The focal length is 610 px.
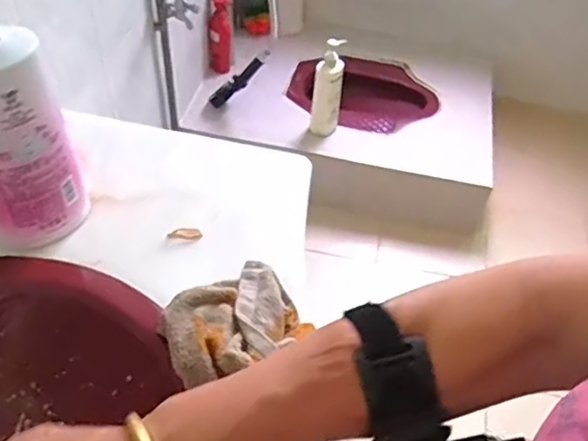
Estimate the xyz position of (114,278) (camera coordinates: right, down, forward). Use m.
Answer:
(-0.171, 0.056, 0.593)

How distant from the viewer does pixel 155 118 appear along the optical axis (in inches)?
59.71

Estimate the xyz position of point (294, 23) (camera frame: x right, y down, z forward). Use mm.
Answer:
(1, -660, 2037)

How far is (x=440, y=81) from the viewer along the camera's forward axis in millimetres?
1962

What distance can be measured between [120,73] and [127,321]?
895 millimetres

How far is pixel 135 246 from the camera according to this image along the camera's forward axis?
0.636 m

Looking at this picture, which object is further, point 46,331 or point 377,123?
point 377,123

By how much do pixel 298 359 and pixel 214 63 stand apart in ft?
5.601

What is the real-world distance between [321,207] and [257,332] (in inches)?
52.43

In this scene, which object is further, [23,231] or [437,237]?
[437,237]

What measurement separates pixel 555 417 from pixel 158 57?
138.8cm

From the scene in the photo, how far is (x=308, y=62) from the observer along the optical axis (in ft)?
6.490

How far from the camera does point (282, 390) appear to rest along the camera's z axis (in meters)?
0.306

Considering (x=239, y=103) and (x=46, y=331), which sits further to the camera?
(x=239, y=103)

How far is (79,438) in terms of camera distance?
1.031 feet

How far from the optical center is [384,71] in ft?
6.549

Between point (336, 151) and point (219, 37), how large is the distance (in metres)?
0.505

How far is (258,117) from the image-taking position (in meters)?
1.777

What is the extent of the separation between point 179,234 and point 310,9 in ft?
5.545

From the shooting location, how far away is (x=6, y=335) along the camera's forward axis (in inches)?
23.01

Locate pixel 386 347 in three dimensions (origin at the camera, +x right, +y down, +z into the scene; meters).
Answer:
(0.047, 0.065, 0.308)
